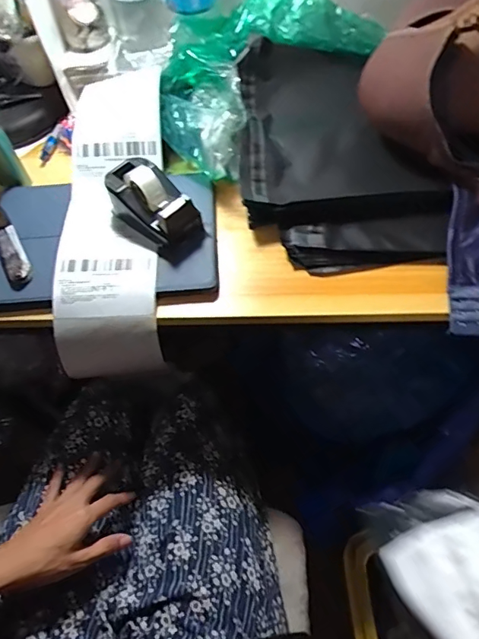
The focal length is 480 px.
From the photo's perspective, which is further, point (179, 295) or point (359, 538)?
point (359, 538)

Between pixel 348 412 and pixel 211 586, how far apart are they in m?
0.42

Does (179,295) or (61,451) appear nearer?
(179,295)

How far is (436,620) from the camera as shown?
35.9 cm

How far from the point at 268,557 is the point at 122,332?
0.972 ft

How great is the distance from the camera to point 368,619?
2.082 feet

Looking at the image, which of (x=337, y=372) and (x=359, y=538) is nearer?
(x=359, y=538)

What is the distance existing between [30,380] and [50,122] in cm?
32.9

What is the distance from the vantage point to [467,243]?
0.48m

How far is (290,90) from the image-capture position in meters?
0.59

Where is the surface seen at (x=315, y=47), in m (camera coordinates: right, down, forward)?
(0.093, -0.335, 0.593)

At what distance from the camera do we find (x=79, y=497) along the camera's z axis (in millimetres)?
500

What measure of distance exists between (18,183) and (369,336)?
21.20 inches

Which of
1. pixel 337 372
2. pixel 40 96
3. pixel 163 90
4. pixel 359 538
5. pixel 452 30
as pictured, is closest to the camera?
pixel 452 30

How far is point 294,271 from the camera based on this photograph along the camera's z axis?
49.2 cm

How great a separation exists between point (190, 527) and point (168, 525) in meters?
0.03

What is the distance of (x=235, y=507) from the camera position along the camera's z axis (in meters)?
0.53

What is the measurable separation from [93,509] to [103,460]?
7.7 cm

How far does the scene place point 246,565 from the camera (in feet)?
1.64

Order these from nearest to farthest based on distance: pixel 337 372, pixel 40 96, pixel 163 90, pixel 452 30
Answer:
pixel 452 30 < pixel 163 90 < pixel 40 96 < pixel 337 372

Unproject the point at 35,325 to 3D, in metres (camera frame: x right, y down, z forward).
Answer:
(-0.202, 0.006, 0.475)

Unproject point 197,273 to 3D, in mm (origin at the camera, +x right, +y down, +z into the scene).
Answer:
(-41, -45, 470)

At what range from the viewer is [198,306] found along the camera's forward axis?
471 mm
